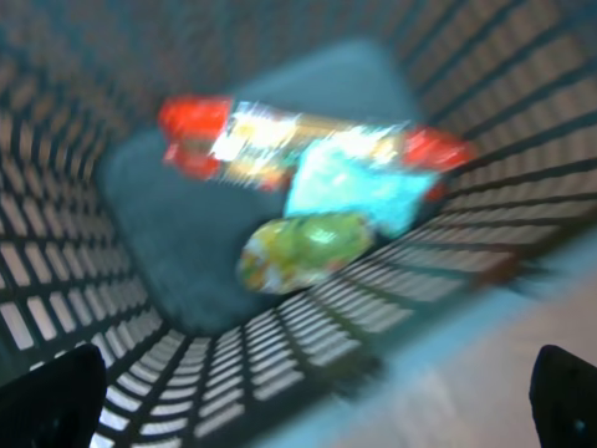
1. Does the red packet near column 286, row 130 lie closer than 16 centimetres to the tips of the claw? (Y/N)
N.
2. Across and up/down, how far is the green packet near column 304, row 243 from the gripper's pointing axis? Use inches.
Move the gripper 0.3 inches left and 5.0 inches down.
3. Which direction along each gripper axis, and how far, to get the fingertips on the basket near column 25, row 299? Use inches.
The TCP reaches the basket near column 25, row 299 after a tool-frame translation of 6.5 inches left, 2.7 inches down and 4.7 inches forward.
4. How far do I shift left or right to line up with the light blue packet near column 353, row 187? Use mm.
Should be 44 millimetres right.
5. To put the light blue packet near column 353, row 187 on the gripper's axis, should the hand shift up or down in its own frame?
The gripper should go down.
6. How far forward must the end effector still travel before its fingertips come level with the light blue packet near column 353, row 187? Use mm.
About 329 millimetres.
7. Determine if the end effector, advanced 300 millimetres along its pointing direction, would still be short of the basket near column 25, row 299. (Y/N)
N.
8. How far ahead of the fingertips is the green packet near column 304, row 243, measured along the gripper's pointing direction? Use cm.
29.3 centimetres in the pointing direction.
